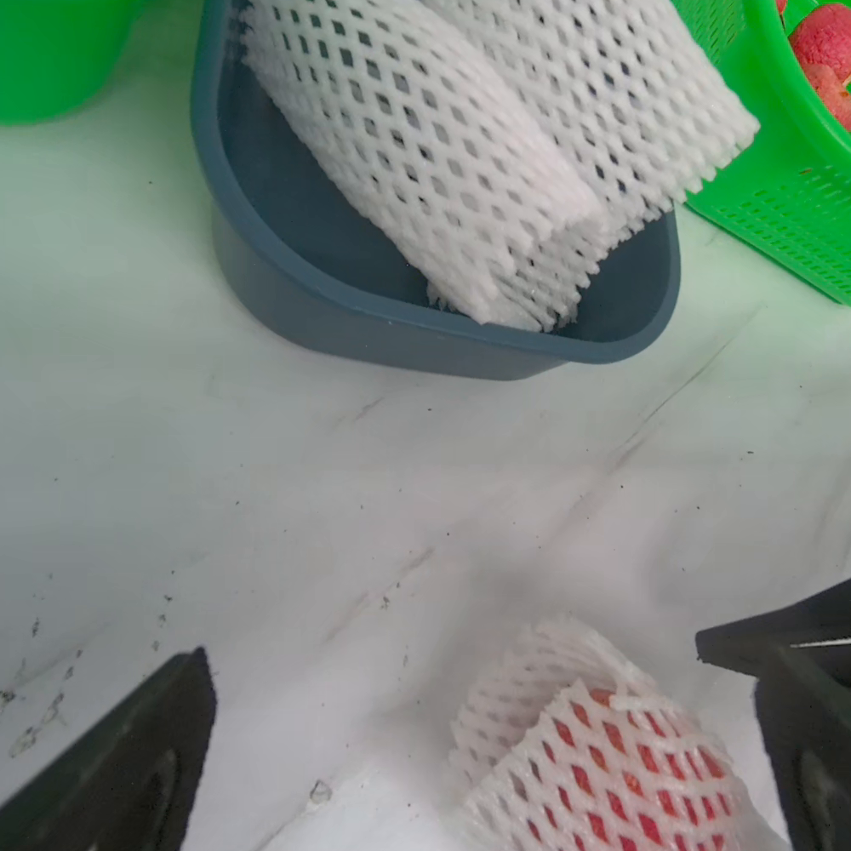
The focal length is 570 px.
I need to move sideways to line up with the netted apple at (617,785), and the move is 32 mm right.
The vertical component of the netted apple at (617,785)'s offset from the gripper axis, in the wrist image, is 62 mm down.
The gripper's remaining advance to be level with the netted apple at (617,785) is 19 mm.
